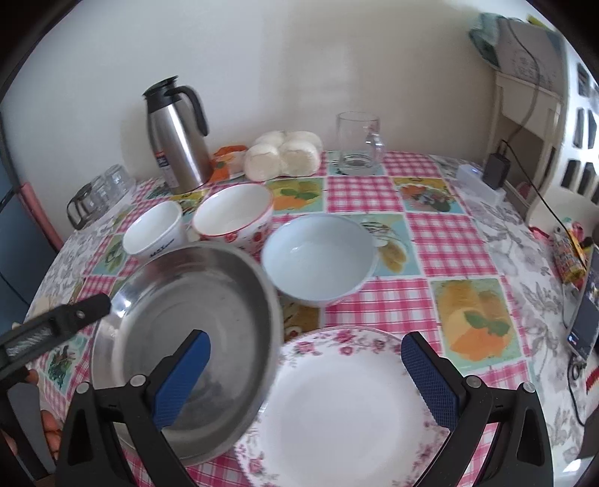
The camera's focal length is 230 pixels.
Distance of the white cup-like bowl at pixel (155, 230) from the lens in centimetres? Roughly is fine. 34 centimeters.
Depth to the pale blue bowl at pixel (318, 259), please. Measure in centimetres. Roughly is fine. 26 centimeters.
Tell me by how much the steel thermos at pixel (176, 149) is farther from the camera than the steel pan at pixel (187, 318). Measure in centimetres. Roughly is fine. 18 centimeters.
